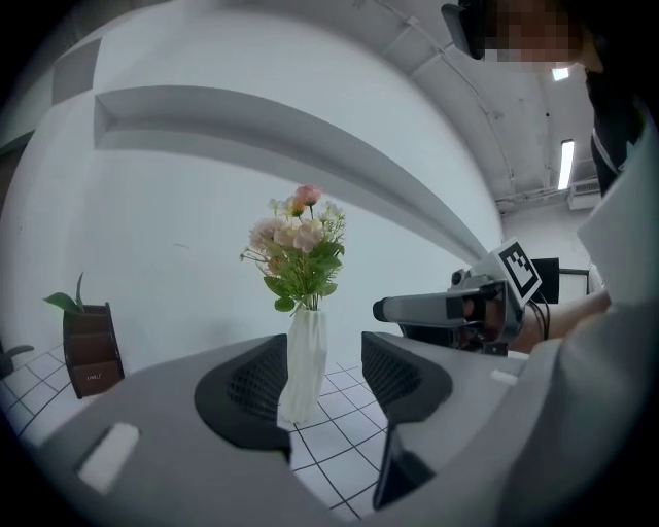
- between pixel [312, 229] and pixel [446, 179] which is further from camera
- I'd go with pixel [446, 179].
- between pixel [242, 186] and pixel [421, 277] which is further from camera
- I'd go with pixel [421, 277].
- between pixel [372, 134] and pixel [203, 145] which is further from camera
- I'd go with pixel [372, 134].
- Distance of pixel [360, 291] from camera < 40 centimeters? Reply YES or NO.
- NO
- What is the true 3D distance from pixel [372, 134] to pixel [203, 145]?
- I'd say 59.2 centimeters.
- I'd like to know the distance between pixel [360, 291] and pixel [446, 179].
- 88.6 centimeters or so.
